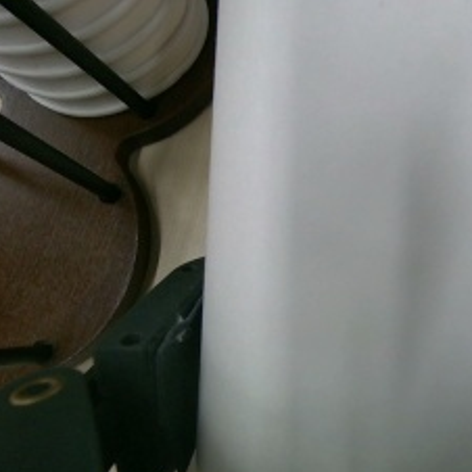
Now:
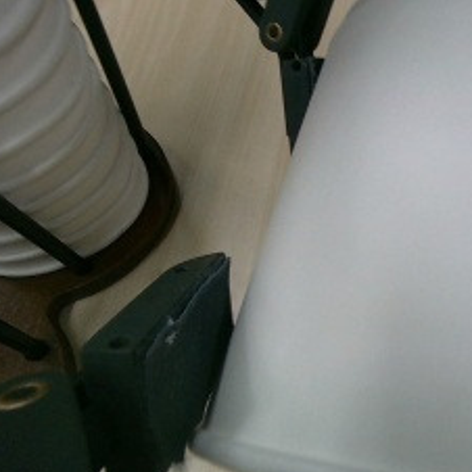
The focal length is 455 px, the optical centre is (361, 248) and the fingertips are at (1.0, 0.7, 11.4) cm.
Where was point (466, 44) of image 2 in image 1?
out of view
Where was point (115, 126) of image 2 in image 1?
out of view
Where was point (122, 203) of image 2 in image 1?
[185, 33]
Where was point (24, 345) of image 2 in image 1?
[97, 188]
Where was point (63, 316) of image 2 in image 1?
[132, 161]
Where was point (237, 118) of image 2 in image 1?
out of view
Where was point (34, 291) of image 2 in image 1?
[101, 133]
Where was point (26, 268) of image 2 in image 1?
[90, 107]
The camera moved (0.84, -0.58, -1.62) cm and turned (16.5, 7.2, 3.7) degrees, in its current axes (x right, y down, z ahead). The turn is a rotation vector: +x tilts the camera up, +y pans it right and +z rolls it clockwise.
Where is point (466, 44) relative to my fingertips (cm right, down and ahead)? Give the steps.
In image 1: out of view, so can't triangulate
Depth ≈ 8.5 cm
Right of the camera = (x - centre x) * depth / focal length = (466 - 361) * 8.5 / 455 = 2.0 cm
Down from the camera = (y - centre y) * depth / focal length = (44 - 248) * 8.5 / 455 = -3.8 cm
Offset = (right, down, depth) - fingertips = (2.0, -3.8, 8.5) - (1.0, 0.7, 11.4) = (1.0, -4.5, -2.9) cm
Between the fingers? no
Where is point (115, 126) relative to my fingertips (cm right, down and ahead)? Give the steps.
In image 1: out of view, so can't triangulate
Depth ≈ 18.6 cm
Right of the camera = (x - centre x) * depth / focal length = (115 - 361) * 18.6 / 455 = -10.1 cm
Down from the camera = (y - centre y) * depth / focal length = (126 - 248) * 18.6 / 455 = -5.0 cm
Offset = (right, down, depth) - fingertips = (-10.1, -5.0, 18.6) - (1.0, 0.7, 11.4) = (-11.1, -5.7, 7.2) cm
Between the fingers? no
